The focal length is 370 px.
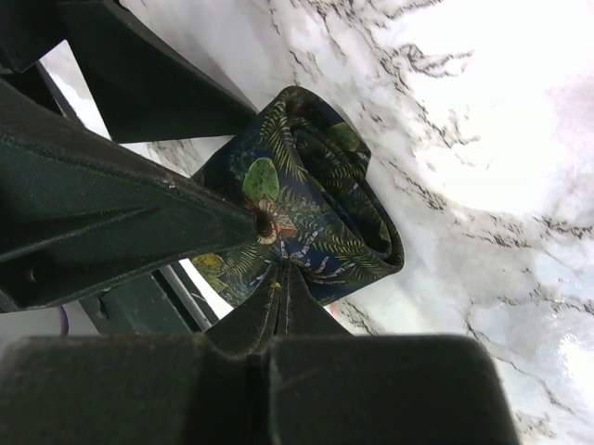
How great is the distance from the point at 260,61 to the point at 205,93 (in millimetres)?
33

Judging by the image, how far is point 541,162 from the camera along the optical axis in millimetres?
135

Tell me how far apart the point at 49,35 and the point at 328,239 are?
14.1 centimetres

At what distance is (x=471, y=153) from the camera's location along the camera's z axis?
0.146 meters

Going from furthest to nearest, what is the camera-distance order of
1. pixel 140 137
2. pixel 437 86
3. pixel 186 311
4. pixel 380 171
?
pixel 186 311 → pixel 140 137 → pixel 380 171 → pixel 437 86

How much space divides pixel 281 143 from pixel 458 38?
0.264 ft

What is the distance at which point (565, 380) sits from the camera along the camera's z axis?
0.151m

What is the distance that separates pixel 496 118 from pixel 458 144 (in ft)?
0.053

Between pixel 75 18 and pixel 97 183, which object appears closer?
pixel 97 183

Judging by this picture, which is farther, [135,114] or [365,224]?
[135,114]

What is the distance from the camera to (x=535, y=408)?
0.528ft

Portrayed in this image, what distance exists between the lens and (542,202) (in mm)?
138

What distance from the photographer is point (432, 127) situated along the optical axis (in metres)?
0.151

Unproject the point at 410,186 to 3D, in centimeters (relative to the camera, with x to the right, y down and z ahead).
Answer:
(5.0, -1.7, 16.3)

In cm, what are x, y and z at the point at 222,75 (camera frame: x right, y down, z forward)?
(-4.2, -8.2, 19.9)

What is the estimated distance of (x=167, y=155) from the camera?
24.1 centimetres

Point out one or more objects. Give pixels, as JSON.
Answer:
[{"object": "tie roll", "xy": [325, 198]}]

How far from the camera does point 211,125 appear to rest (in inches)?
7.43
